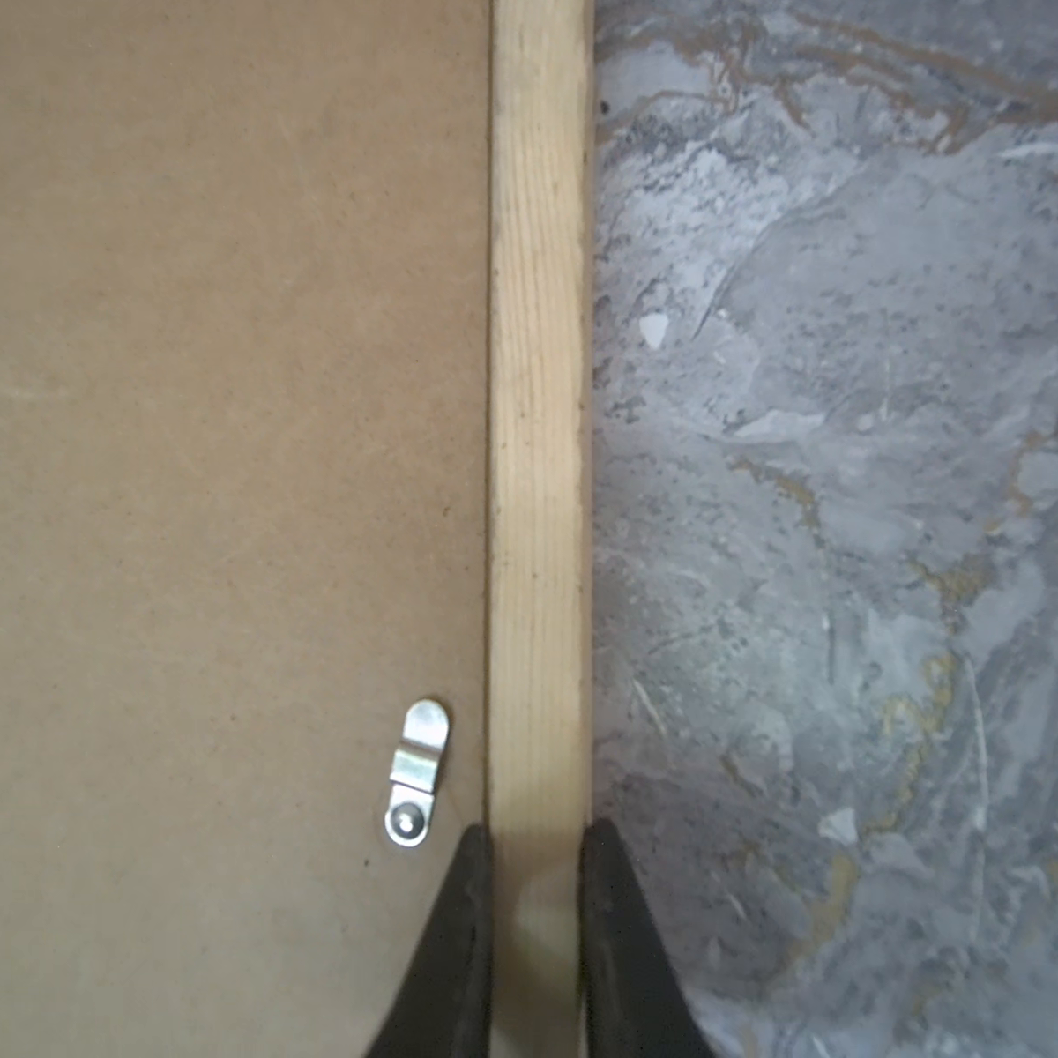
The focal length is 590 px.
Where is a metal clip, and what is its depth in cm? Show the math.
Position in the image: (419, 751)
Edges: (400, 844), (430, 699)
Apparent size = sqrt((430 - 400)^2 + (844 - 699)^2) = 148 px
Physical size ≈ 2.5 cm
Depth = focal length * physical size / apparent size = 590 * 2.5 / 148 = 10.0 cm
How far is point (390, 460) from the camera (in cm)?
10.9
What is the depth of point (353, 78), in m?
0.11
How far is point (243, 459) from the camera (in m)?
0.11
